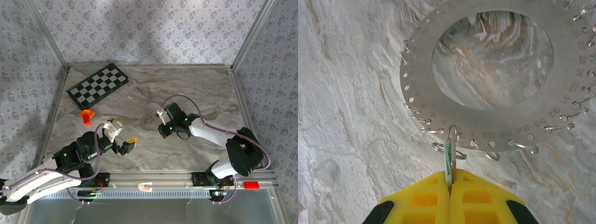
> depth of the spot at pixel (570, 119)
Give it in centimeters. Answer in JSON.
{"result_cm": 12.9}
> Compared with the key located at (448, 158), is the spot at pixel (338, 43) closer to the camera? Answer in JSON.
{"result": false}
> I want to know how far the spot at pixel (518, 172) is from the camera. Give it in centimeters. Answer in JSON.
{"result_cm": 14.1}
> Please compare the spot at pixel (464, 12) and the spot at pixel (366, 8) and say which is nearer to the camera. Answer in JSON.
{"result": "spot at pixel (464, 12)"}
